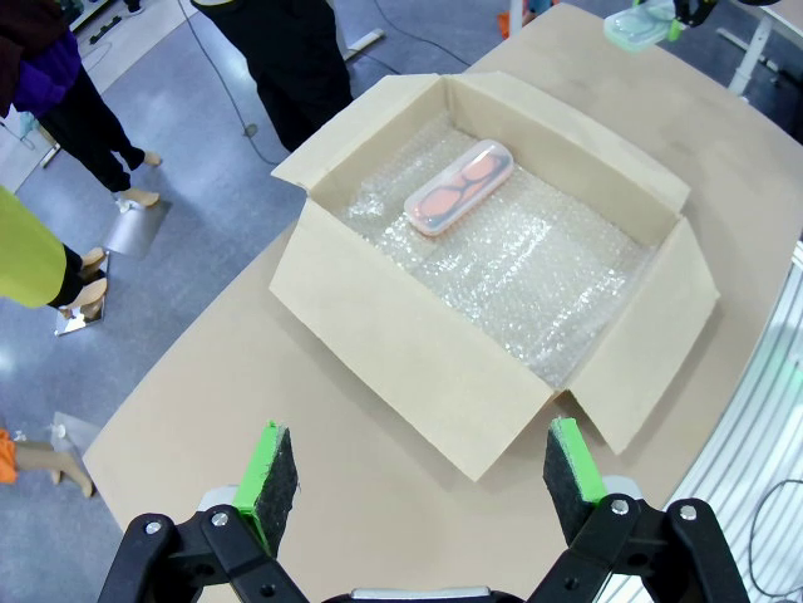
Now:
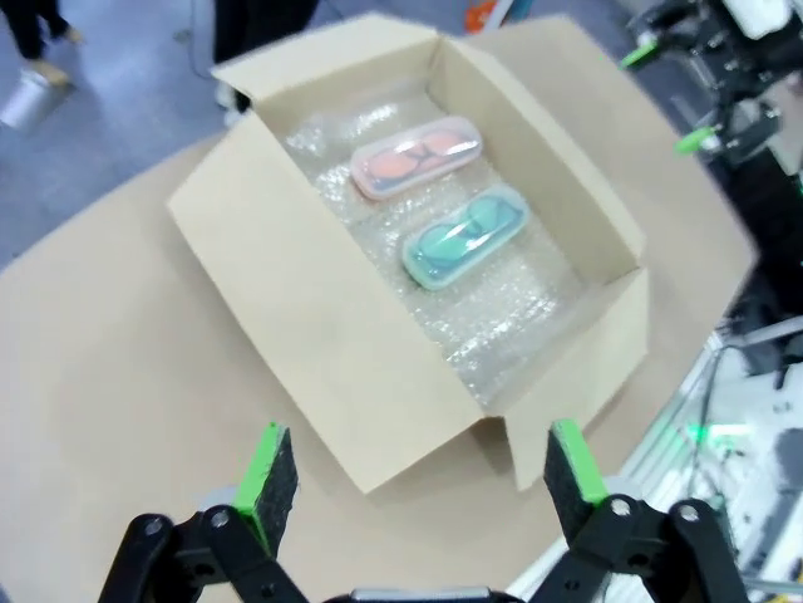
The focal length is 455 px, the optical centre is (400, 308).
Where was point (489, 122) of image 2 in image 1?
[511, 135]
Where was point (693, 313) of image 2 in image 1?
[766, 243]
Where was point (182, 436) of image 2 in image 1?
[321, 467]
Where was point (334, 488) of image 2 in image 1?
[453, 484]
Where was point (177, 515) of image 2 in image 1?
[326, 531]
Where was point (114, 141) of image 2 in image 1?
[223, 240]
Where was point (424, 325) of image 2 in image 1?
[499, 331]
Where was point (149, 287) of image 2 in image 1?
[272, 356]
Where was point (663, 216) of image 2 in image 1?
[711, 158]
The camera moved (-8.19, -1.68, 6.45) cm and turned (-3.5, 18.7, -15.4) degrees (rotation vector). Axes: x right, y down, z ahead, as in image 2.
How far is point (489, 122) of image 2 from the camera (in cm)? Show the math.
Same point in image 1: (511, 135)
Lens distortion: too large to triangulate
Estimated depth ≈ 50.5 cm
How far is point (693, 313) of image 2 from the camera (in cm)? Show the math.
Same point in image 1: (766, 243)
Lens distortion: too large to triangulate
Estimated depth ≈ 58.5 cm
